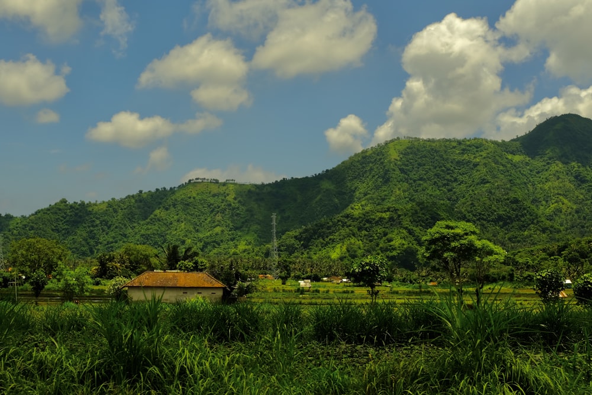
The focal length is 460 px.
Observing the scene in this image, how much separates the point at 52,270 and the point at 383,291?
45565mm

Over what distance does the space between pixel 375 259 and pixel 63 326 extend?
39082mm

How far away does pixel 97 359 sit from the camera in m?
6.59

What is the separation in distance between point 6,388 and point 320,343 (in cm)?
495

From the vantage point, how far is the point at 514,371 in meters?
6.02

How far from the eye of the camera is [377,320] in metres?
8.91

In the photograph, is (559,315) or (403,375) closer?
(403,375)

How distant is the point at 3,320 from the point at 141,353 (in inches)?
104

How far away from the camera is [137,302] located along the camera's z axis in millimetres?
7434

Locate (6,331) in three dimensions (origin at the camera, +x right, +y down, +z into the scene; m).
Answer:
(-4.49, 2.09, 7.15)

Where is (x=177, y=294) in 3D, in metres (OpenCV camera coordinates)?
(-9.26, 7.57, 35.91)

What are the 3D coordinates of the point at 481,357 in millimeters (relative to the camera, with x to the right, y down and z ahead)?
(2421, 2093, 6004)

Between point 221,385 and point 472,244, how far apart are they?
3666cm

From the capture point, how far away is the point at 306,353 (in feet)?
26.2

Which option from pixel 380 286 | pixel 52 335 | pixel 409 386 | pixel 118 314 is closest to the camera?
pixel 409 386

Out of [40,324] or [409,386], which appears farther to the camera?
[40,324]

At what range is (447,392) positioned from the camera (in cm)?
591

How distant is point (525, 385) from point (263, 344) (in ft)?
13.0

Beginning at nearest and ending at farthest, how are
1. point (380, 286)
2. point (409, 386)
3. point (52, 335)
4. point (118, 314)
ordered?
point (409, 386) < point (118, 314) < point (52, 335) < point (380, 286)

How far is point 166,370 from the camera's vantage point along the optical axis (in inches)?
248

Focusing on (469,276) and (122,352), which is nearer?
(122,352)

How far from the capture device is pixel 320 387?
623cm

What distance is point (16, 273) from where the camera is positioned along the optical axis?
5597 centimetres
